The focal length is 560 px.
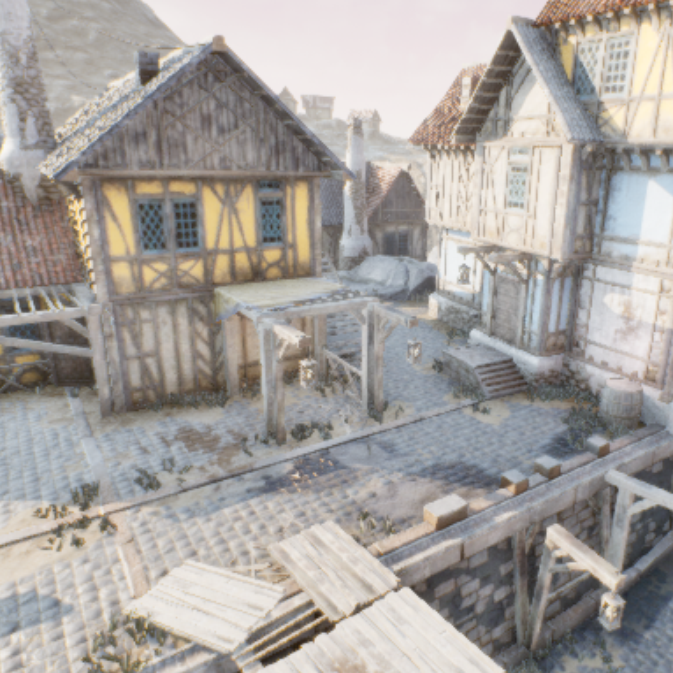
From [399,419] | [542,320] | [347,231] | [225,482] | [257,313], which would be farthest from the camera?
[347,231]

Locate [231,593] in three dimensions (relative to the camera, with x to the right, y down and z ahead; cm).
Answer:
(-152, 385, 878)

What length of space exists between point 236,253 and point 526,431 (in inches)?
351

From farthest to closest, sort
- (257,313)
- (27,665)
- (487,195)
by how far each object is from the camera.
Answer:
(487,195) → (257,313) → (27,665)

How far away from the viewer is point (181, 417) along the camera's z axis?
15.0 meters

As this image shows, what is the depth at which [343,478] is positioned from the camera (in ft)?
39.3

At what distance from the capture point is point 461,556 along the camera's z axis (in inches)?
390

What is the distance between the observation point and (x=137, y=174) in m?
13.7

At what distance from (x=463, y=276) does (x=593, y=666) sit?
10.3 meters

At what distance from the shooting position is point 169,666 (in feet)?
25.7

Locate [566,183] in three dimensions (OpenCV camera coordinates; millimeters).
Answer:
(5968, -3953, 13809)

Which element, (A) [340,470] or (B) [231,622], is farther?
(A) [340,470]

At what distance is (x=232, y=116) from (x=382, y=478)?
9436 millimetres

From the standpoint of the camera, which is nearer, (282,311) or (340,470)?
(340,470)

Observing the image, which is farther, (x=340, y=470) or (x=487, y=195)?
(x=487, y=195)

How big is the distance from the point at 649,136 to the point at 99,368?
14.3 m

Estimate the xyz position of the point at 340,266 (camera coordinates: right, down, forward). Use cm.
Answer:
(33, -365, 2937)

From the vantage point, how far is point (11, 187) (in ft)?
56.2

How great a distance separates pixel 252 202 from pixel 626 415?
36.5 feet

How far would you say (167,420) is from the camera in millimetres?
14873

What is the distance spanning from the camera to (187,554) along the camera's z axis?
9.98 meters

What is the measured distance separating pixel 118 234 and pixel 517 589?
11900 millimetres

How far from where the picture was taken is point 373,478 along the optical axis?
1192 centimetres
